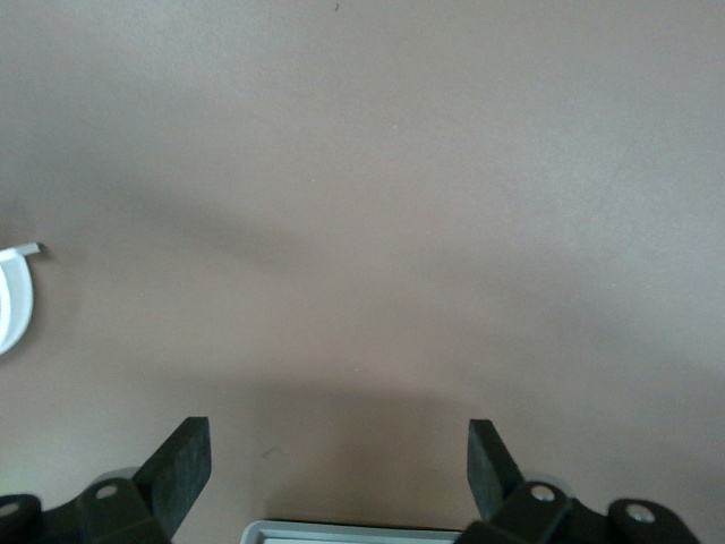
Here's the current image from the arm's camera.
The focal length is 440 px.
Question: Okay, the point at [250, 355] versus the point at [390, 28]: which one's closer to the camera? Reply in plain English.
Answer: Going with the point at [390, 28].

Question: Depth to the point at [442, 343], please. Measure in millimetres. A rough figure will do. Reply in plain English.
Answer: Maybe 383mm.

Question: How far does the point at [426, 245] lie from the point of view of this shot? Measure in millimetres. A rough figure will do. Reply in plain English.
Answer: It's about 359mm away.

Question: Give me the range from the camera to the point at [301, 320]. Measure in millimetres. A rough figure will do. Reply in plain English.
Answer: Its depth is about 378mm.

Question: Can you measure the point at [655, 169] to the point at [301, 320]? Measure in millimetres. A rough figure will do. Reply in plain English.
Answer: roughly 308mm

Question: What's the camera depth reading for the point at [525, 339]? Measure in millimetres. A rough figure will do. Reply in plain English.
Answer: It's 381mm away.

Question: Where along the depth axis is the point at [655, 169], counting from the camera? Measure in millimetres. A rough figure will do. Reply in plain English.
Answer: Maybe 339mm.

